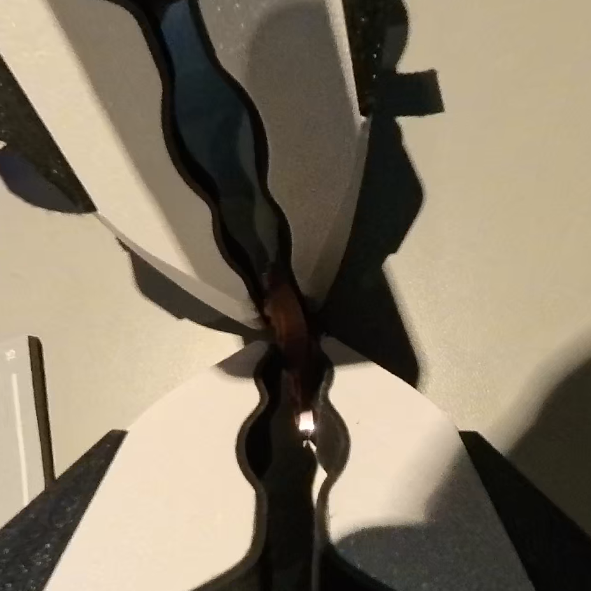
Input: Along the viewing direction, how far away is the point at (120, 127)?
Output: 11.3 centimetres.
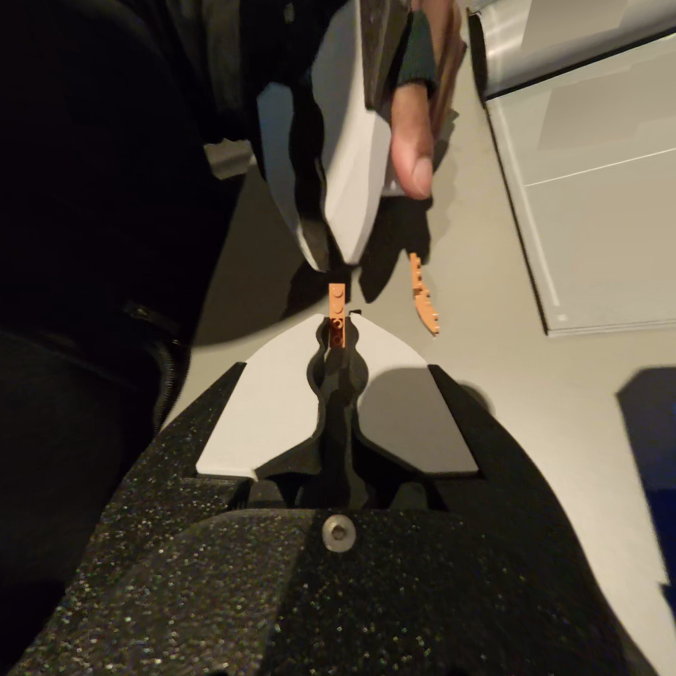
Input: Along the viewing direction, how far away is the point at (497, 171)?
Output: 18.6 centimetres.
